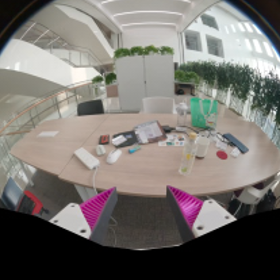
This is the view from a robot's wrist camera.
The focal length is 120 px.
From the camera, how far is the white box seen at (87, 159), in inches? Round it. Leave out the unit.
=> 26
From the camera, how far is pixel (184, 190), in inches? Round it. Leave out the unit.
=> 19
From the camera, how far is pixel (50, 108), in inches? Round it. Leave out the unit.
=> 117
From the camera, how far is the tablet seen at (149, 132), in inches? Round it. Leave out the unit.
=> 36
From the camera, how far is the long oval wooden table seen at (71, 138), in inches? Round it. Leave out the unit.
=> 38
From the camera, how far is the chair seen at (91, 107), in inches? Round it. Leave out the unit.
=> 69
